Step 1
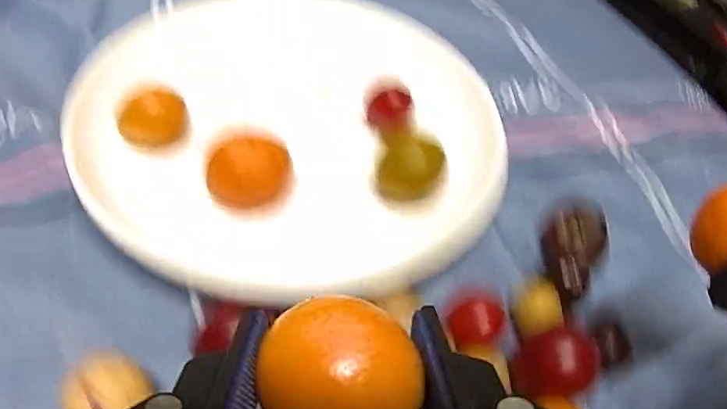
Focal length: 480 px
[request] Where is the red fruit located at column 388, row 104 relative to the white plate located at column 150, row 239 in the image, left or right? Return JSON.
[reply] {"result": "right"}
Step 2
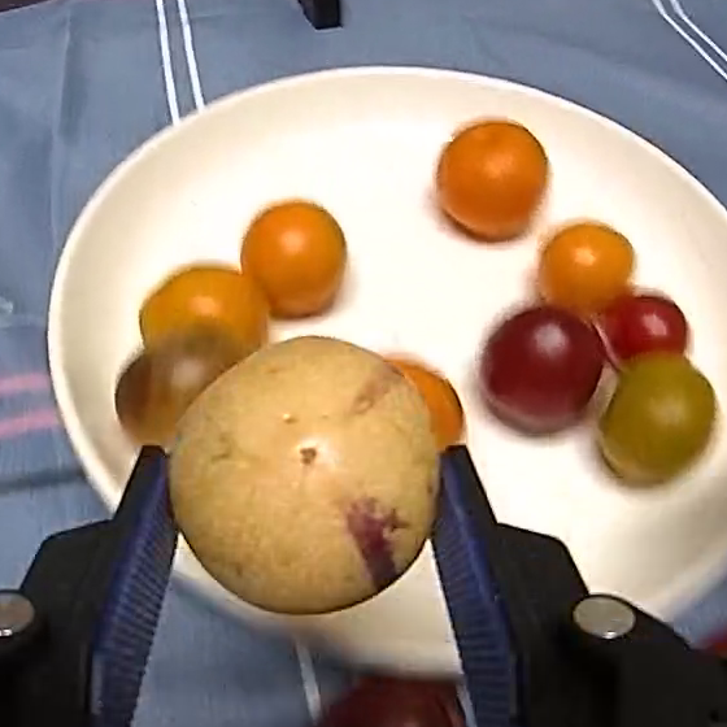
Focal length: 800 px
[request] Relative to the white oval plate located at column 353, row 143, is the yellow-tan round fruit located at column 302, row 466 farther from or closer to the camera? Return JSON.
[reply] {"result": "closer"}
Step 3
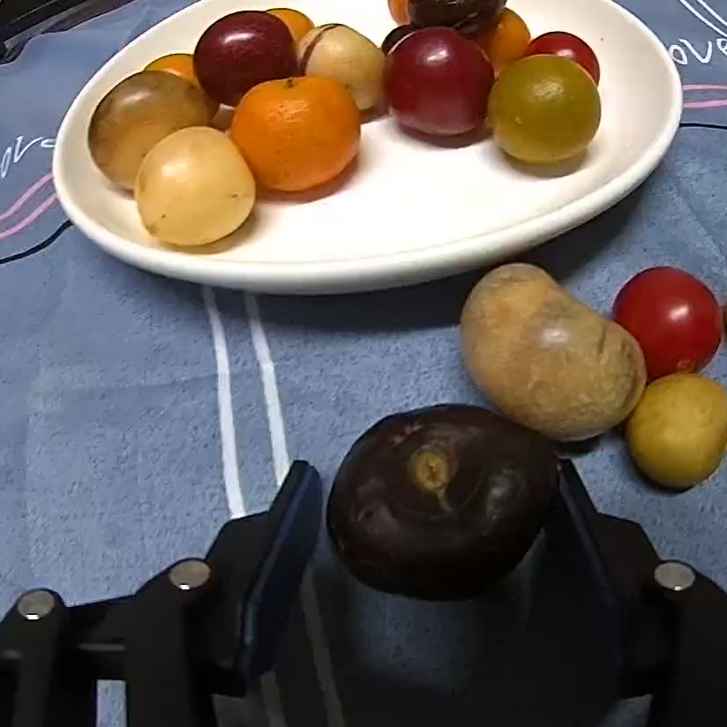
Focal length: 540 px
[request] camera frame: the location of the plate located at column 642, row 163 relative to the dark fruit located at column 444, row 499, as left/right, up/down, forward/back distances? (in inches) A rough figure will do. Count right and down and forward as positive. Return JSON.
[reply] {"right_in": 2, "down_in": -3, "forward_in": 2}
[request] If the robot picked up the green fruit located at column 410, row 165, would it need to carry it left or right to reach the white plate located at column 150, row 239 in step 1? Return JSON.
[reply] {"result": "left"}
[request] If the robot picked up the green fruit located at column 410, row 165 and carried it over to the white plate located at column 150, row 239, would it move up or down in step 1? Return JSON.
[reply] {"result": "down"}
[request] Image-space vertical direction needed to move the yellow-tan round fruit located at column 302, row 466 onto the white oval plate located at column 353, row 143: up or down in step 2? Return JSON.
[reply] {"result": "up"}
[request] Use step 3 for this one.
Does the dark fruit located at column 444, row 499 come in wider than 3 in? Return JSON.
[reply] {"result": false}
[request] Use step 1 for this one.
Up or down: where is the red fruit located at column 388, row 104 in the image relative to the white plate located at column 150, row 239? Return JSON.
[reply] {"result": "up"}
